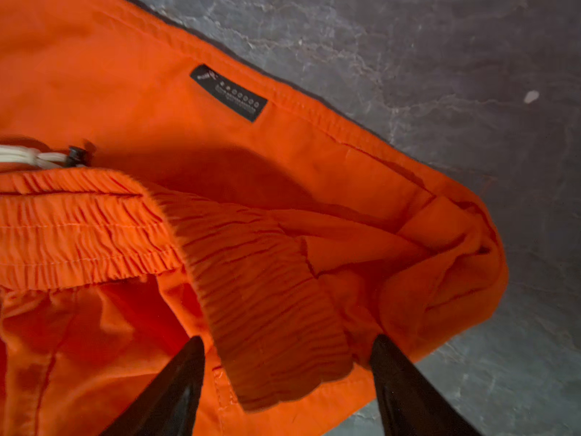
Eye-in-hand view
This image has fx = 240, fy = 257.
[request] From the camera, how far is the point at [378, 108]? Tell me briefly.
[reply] About 13.2 centimeters from the camera.
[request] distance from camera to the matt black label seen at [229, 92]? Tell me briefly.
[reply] 12.6 centimeters.
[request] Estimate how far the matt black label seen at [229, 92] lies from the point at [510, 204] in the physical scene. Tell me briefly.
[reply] ~15.9 centimeters
